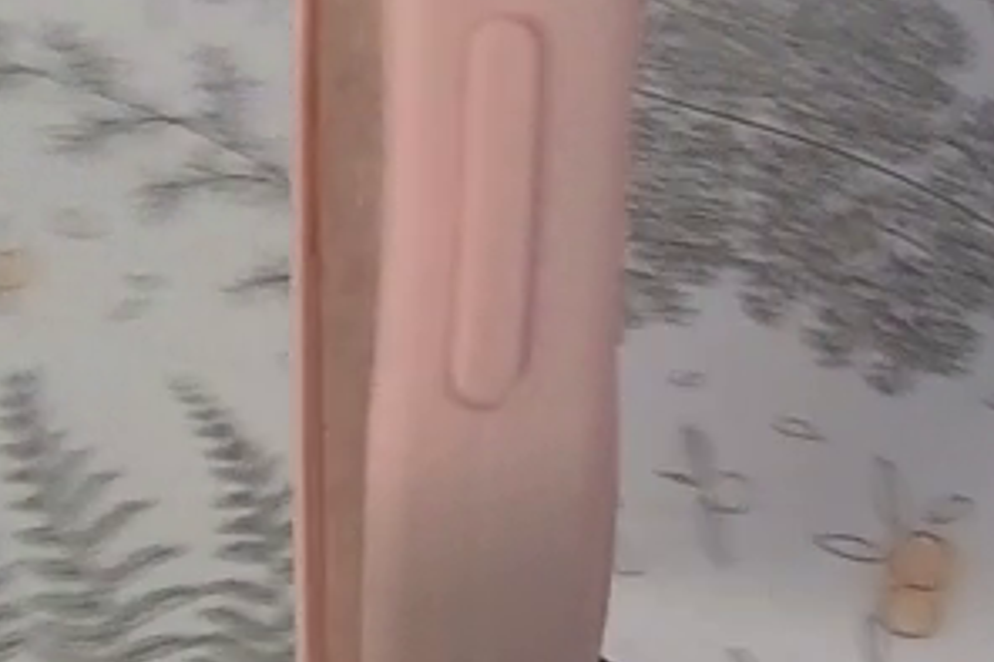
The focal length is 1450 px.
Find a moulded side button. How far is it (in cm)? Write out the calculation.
Location: (505, 136)
Endpoints: (487, 408), (507, 19)
Apparent size = √((507 - 487)² + (408 - 19)²) = 390 px
Physical size ≈ 1.5 cm
Distance = focal length × physical size / apparent size = 1450 × 1.5 / 390 = 5.6 cm
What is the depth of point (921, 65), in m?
0.25
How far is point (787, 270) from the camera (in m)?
0.24
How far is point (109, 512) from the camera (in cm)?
23.8
